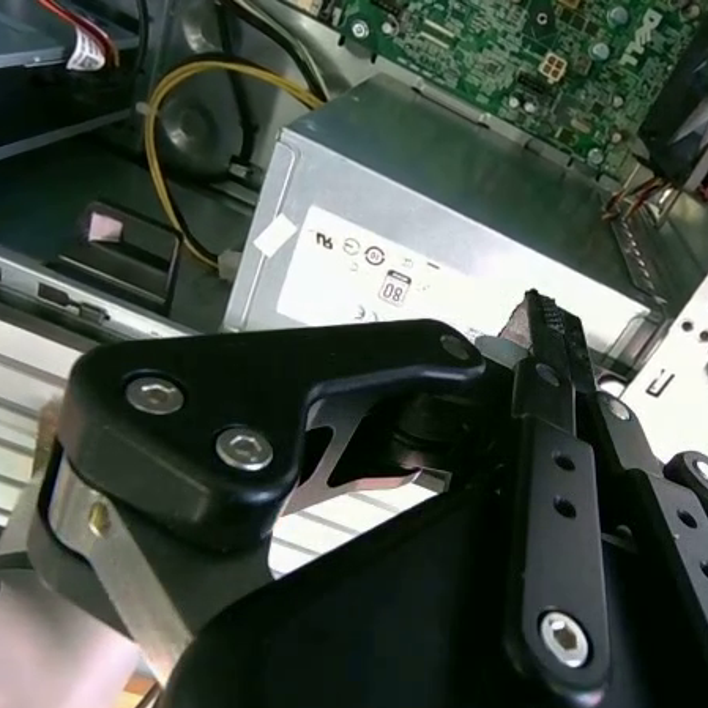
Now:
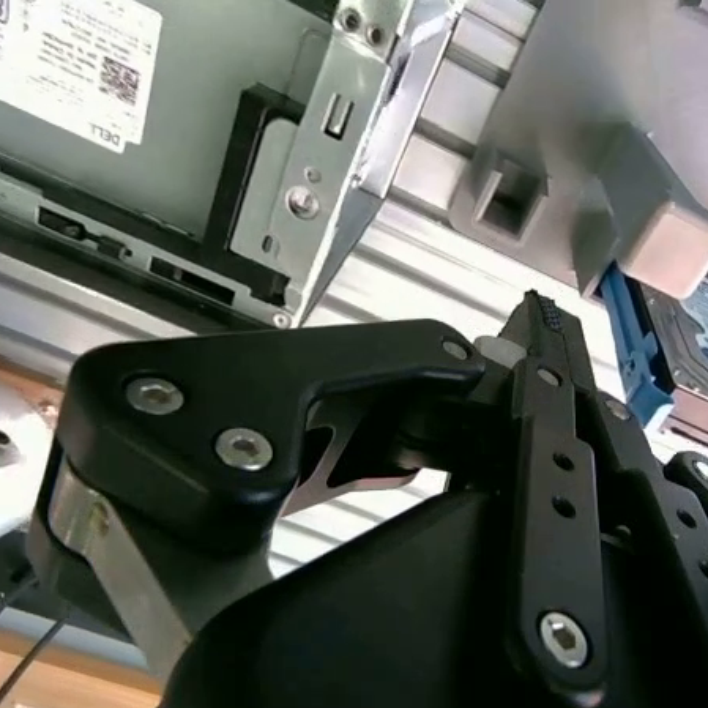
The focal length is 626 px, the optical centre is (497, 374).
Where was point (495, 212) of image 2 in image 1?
hidden
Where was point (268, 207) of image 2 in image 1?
hidden
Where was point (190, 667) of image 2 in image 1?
on the gripper
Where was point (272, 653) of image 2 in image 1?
on the gripper
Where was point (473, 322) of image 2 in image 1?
hidden
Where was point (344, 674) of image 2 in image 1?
on the gripper
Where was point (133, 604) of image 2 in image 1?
on the gripper
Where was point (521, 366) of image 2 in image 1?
on the gripper
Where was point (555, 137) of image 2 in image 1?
out of view
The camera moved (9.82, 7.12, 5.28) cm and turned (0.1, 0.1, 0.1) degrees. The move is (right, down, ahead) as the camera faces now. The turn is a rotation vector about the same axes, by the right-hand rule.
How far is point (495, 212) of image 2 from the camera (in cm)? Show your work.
In image 1: hidden, so can't triangulate
Depth by eye ≈ 31.6 cm
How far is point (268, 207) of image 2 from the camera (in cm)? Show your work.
In image 1: hidden, so can't triangulate
Depth by eye ≈ 17.8 cm
